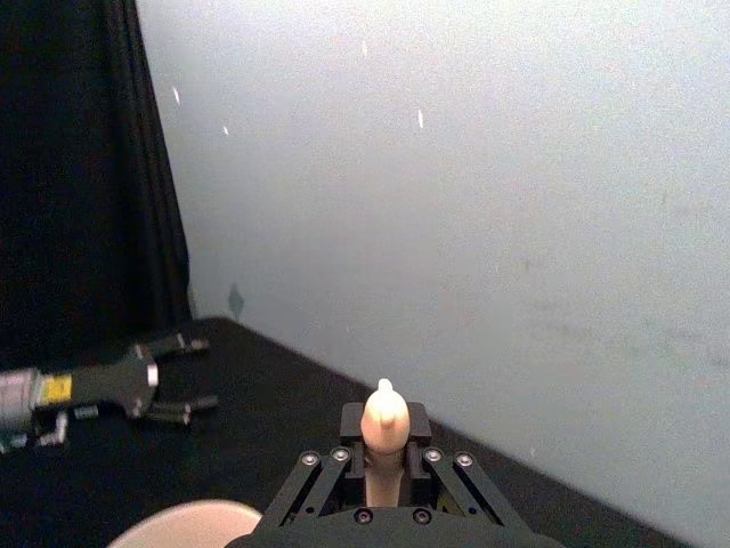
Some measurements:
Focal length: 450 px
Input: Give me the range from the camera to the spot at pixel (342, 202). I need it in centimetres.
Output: It's about 60.3 centimetres away.
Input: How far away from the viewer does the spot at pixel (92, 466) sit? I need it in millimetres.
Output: Close to 507 millimetres.
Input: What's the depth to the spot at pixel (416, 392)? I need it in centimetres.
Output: Looks like 58.6 centimetres.
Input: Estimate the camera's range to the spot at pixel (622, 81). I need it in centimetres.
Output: 33.9 centimetres from the camera.
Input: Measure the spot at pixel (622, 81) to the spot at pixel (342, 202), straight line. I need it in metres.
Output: Looks like 0.350 metres.
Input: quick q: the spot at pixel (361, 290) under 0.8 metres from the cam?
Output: yes
